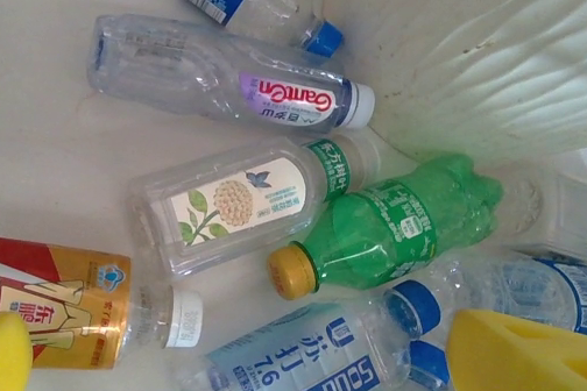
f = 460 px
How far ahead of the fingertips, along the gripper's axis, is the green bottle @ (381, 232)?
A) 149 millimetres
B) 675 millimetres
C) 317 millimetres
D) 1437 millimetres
A
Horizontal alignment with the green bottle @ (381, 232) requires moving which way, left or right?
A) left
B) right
B
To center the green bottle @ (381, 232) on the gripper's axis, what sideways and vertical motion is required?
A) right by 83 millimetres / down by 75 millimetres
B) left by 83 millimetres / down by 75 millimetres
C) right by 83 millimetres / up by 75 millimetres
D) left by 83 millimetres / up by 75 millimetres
A
